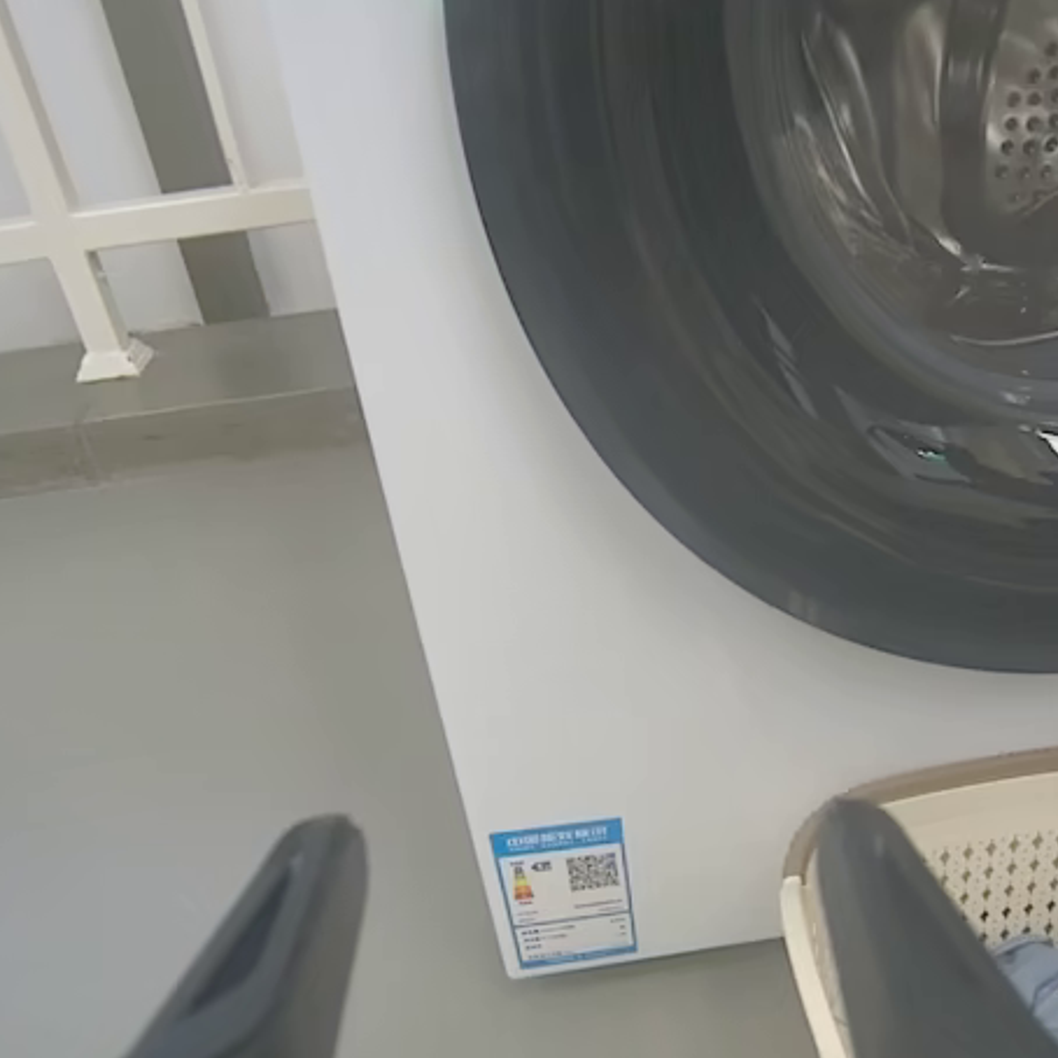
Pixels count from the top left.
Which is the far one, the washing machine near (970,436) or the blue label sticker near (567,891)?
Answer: The blue label sticker, I'd say.
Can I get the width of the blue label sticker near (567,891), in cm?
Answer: Probably around 6.5 centimetres.
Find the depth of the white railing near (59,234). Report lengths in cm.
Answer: The depth is 111.1 centimetres.
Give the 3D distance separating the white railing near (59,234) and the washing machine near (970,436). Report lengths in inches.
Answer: I get 39.3 inches.
